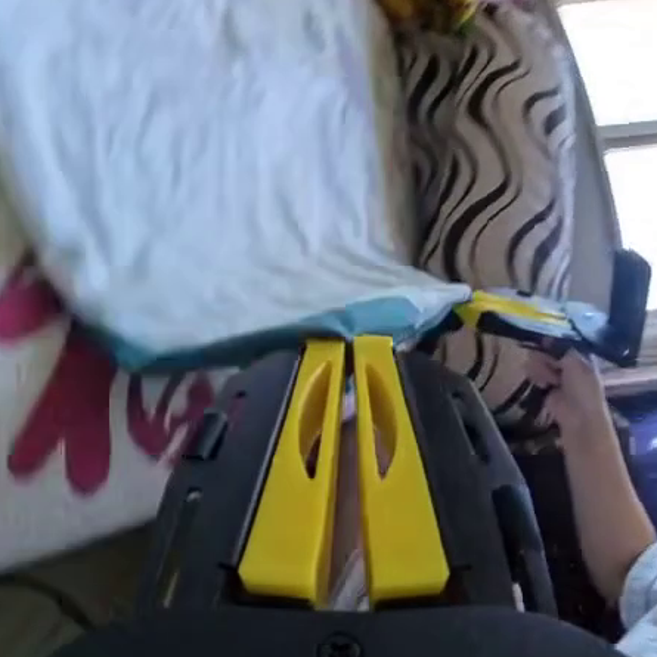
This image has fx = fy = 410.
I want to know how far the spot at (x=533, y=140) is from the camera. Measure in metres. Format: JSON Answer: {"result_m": 0.733}
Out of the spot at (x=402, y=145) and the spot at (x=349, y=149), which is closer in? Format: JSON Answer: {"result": "spot at (x=349, y=149)"}
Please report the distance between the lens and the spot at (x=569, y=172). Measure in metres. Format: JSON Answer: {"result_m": 0.808}
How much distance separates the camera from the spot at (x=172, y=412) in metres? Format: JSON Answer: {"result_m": 0.212}
